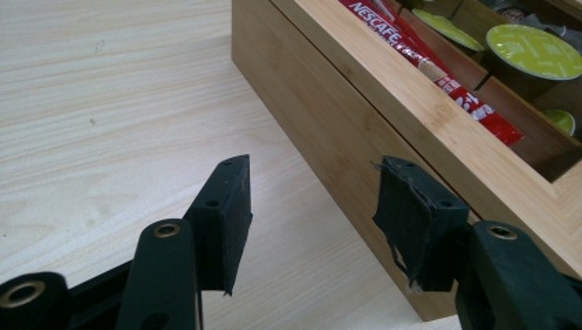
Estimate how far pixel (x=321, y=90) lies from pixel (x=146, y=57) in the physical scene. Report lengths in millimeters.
160
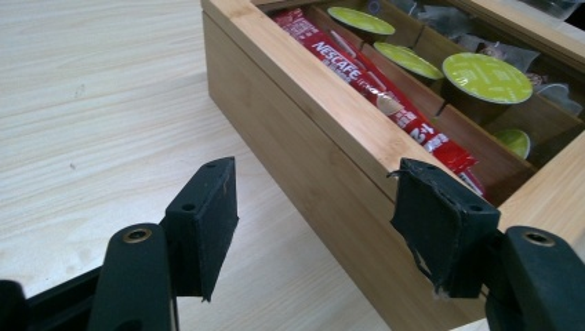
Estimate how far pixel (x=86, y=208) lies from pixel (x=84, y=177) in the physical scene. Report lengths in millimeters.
25
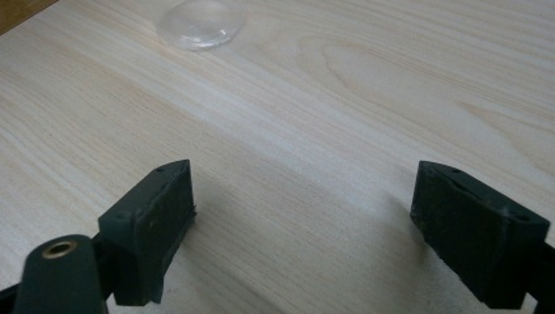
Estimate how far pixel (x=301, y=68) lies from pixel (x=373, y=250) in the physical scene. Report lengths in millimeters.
88
